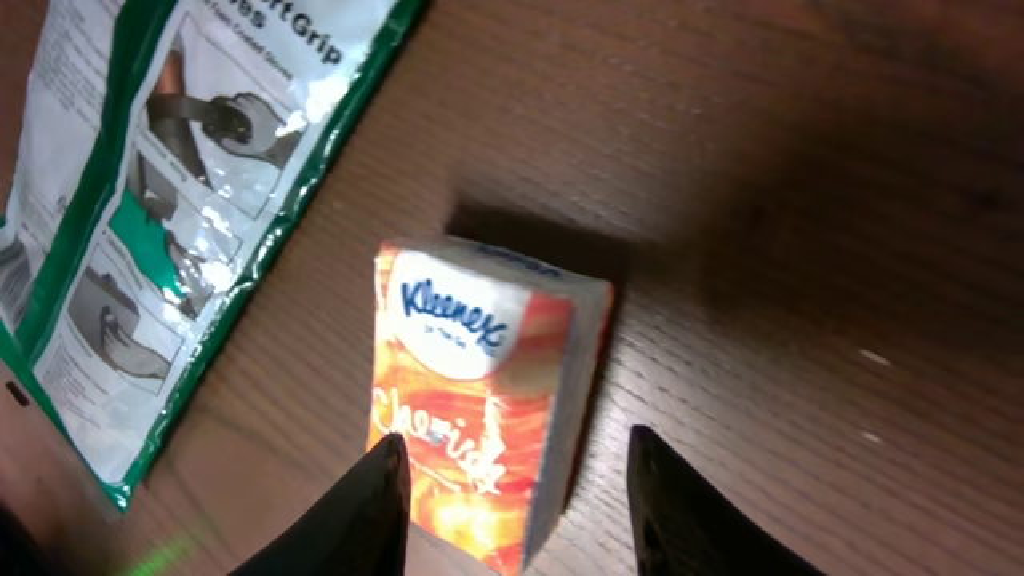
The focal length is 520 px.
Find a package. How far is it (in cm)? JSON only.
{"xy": [492, 319], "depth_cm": 10.8}
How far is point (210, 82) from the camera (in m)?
0.151
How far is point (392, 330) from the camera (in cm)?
12.1
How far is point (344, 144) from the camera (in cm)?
15.3
